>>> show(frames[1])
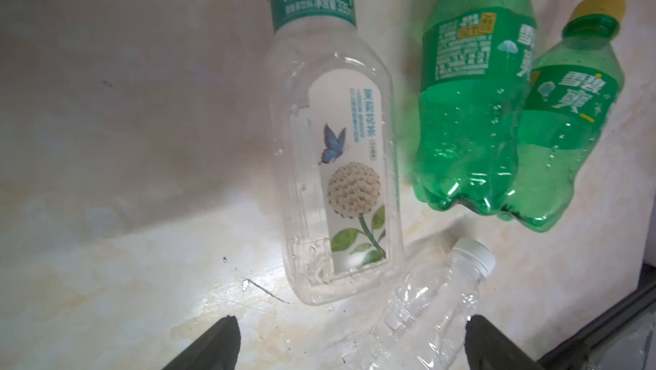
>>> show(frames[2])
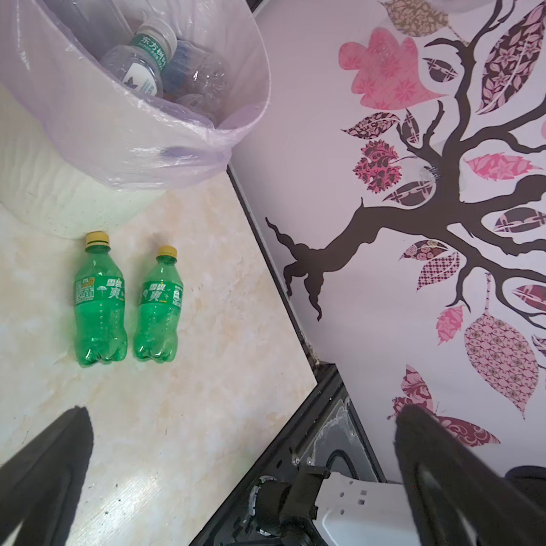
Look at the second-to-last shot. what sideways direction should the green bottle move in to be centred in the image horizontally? left
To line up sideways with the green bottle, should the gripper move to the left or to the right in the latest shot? left
